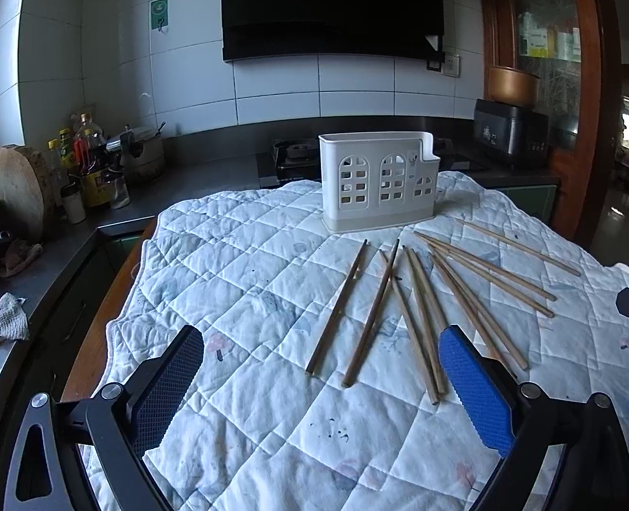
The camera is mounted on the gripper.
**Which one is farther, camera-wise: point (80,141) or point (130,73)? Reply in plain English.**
Point (130,73), I'd say.

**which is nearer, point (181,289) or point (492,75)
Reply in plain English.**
Point (181,289) sits closer.

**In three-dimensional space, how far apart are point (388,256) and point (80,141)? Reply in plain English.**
That's roughly 34 in.

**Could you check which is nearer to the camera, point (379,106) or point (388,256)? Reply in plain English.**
Point (388,256) is closest.

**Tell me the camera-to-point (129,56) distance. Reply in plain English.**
About 31 in.

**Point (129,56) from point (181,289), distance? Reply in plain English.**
Somewhere around 42 in.

